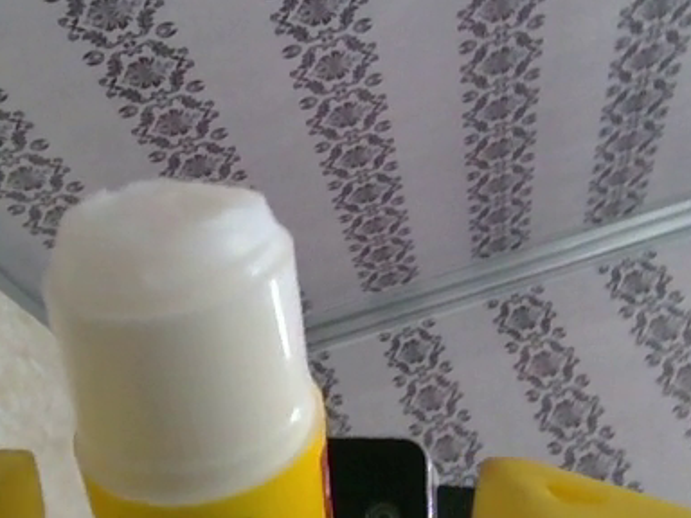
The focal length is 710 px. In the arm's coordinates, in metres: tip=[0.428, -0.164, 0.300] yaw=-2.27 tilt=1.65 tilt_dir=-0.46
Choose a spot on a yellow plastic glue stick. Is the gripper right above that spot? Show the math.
Yellow plastic glue stick: pixel (170, 290)
Spot straight below the gripper: left of the picture
Offset right in the picture ≈ -0.036 m (measured parallel to the ground, though from here the point appears right of the landing spot)
Offset up in the picture ≈ -0.025 m
Picture right, in the arm's axes = (cos(yaw), sin(yaw)) = (cos(-2.27), sin(-2.27)) = (-0.644, -0.765)
Picture up, in the arm's axes = (-sin(yaw), cos(yaw)) = (0.765, -0.644)
Move = offset right * picture right + offset up * picture up = -0.036 * (-0.644, -0.765) + (-0.025) * (0.765, -0.644) = (0.004, 0.044) m
New position = tip + move = (0.428, -0.164) + (0.004, 0.044) = (0.432, -0.120) m
Length of the move = sqrt(0.004^2 + 0.044^2) = 0.044 m
Lined up (within 0.02 m)? 0.044 >= 0.02, so no
